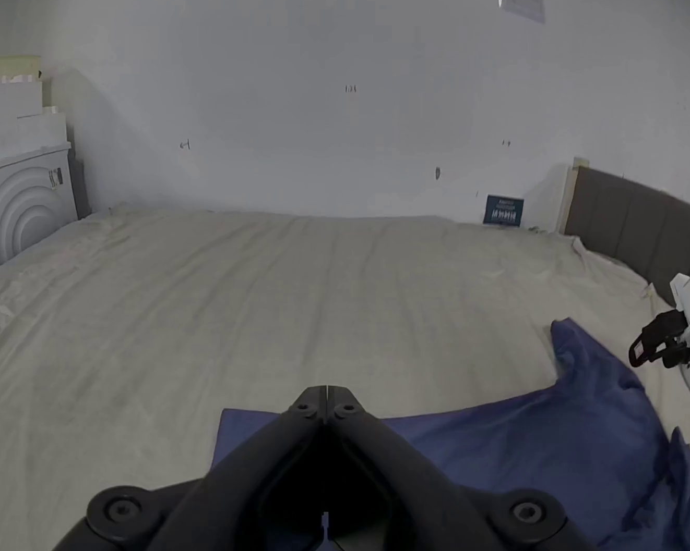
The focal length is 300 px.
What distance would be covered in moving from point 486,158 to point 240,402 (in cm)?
111.9

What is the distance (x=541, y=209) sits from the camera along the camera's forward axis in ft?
3.51

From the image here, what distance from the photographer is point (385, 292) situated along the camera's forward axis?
566 mm

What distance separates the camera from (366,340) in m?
0.44

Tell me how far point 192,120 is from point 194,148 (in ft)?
0.37

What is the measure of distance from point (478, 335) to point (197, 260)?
0.60 m

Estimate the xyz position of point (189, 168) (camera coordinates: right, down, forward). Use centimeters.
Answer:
(-61.8, -42.4, 101.7)

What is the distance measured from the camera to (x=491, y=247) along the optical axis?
2.690 feet

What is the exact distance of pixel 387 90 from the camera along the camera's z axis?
0.89 metres

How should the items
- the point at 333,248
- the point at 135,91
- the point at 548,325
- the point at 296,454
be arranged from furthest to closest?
the point at 135,91 → the point at 333,248 → the point at 548,325 → the point at 296,454

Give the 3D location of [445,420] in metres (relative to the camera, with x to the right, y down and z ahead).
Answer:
(0.119, 0.172, 0.311)

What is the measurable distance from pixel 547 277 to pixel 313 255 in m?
0.60

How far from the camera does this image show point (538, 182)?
1021 mm

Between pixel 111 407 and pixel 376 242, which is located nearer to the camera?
pixel 111 407

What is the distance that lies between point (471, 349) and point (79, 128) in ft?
5.64

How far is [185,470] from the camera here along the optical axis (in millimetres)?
225

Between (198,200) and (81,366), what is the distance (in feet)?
3.02

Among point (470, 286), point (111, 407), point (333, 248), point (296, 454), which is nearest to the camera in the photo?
point (296, 454)

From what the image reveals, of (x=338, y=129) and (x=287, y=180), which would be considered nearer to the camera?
(x=338, y=129)

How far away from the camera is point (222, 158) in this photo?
100.3 cm

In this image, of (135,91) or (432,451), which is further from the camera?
(135,91)

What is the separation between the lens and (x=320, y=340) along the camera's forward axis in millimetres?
430

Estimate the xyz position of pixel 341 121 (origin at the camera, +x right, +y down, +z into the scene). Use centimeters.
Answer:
(-0.6, -54.1, 94.9)
